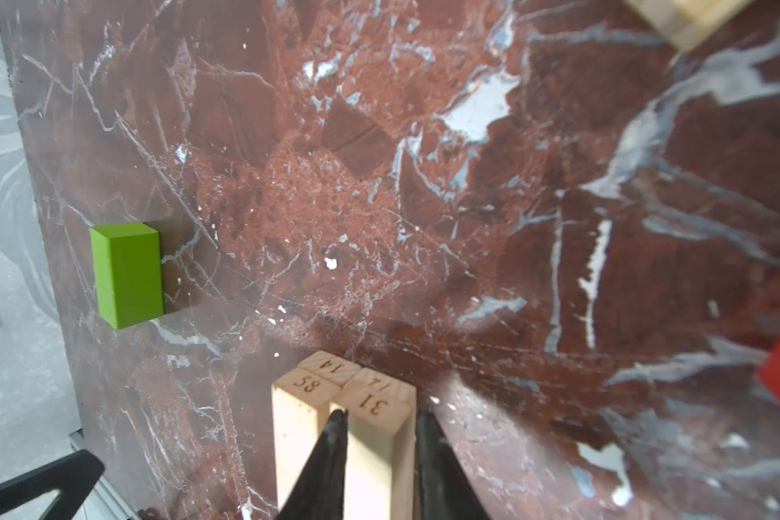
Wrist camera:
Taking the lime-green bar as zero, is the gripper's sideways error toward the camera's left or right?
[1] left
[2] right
2
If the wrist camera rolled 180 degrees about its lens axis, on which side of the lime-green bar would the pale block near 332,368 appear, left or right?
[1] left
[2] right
1
